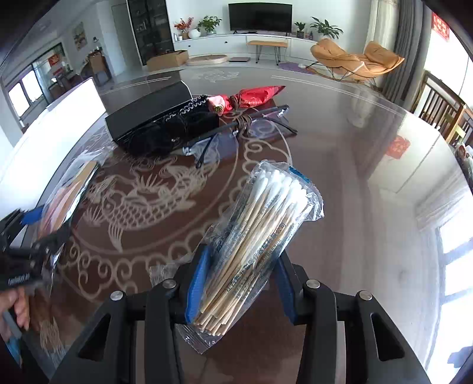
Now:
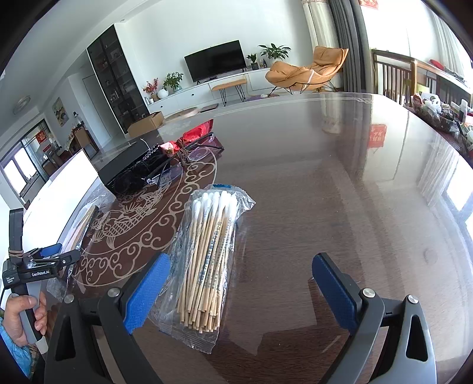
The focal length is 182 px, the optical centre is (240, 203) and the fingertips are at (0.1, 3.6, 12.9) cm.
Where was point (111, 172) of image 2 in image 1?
[131, 119]
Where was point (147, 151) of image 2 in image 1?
[189, 103]
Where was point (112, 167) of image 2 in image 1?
[130, 113]
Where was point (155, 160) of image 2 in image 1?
[199, 119]
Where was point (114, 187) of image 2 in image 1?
[128, 143]
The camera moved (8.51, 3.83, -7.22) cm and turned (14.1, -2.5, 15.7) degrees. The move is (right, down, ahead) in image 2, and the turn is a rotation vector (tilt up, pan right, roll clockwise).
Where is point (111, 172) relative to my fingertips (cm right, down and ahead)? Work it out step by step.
In image 1: (131, 119)
Lens distortion: significant, but it mostly cancels in the depth
Without the rotation = (131, 119) rotated by (-14.1, 2.5, -15.7) degrees = (136, 198)
Parallax in y = 198 - 172 = 26 px
Pixels from centre = 198 - 203 = -5 px
Depth = (focal length * move down - pixels from centre * move ahead) / parallax = (182 * 3.83 - (-5) * (-7.22)) / 26 = (697.06 - 36.1) / 26 = 660.96 / 26 = 25.4 cm
Right of the camera ~ -22.2 cm
Down from the camera ~ -5.4 cm
Offset = (right, down, depth) - fingertips = (-22.2, -5.4, 25.4) - (0.1, 3.6, 12.9) = (-22.3, -9.0, 12.5) cm
Would the fingertips close on that exact spot? no
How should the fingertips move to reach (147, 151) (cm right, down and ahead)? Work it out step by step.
In image 1: (189, 103)
Lens distortion: too large to triangulate
Depth by eye ~ 27.7 cm
Right of the camera ~ -16.0 cm
Down from the camera ~ -8.9 cm
Offset = (right, down, depth) - fingertips = (-16.0, -8.9, 27.7) - (0.1, 3.6, 12.9) = (-16.1, -12.5, 14.8) cm
Would the fingertips close on that exact spot? no
